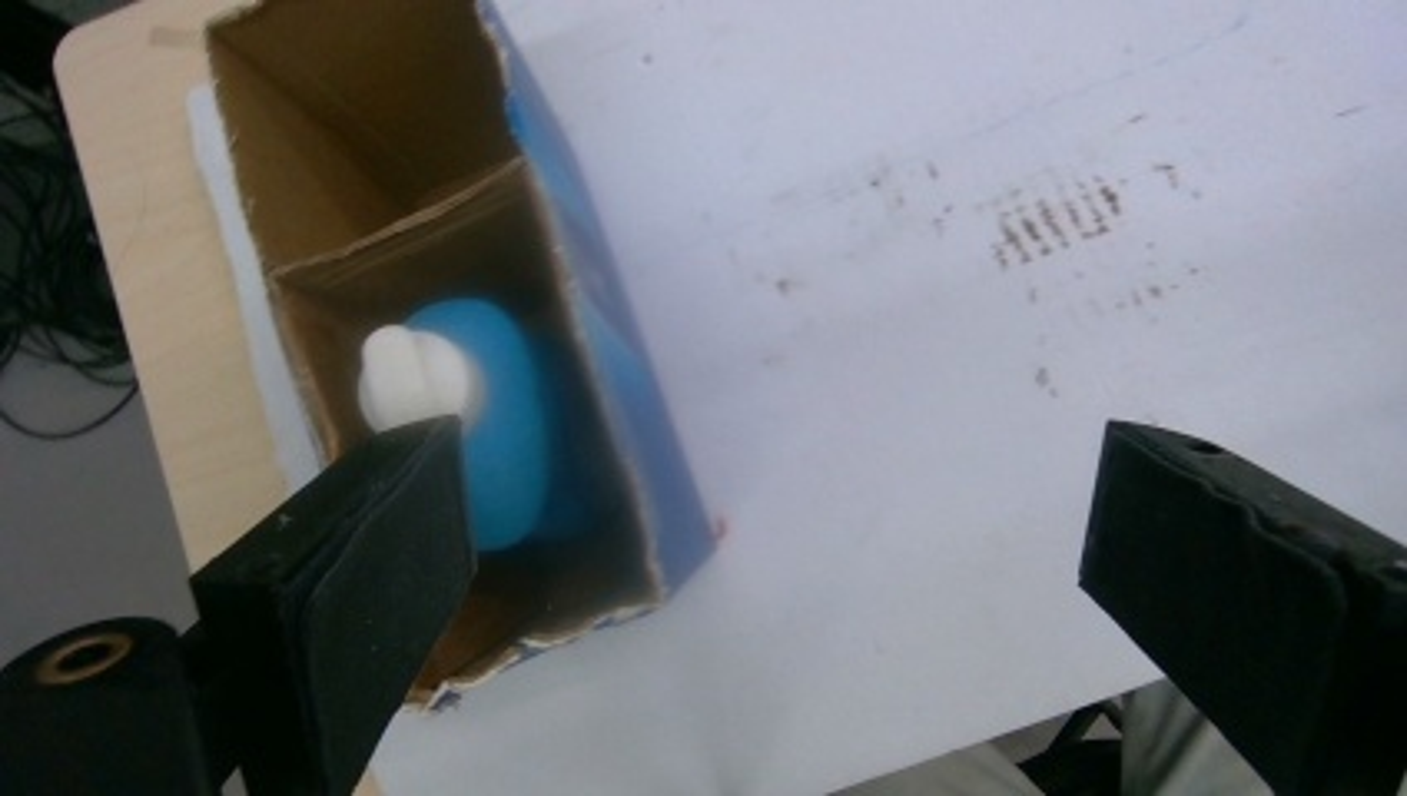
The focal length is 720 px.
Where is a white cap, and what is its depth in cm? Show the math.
Pixel: (413, 376)
Edges: (360, 378), (472, 378)
Size in pixels = 472 − 360 = 112 px
True size ≈ 3.0 cm
Distance = focal length × true size / size in pixels = 720 × 3.0 / 112 = 19.3 cm
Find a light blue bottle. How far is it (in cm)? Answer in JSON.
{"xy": [506, 426], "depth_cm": 22.3}
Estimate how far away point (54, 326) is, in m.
1.172
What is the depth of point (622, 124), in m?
0.411
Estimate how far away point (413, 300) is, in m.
0.291
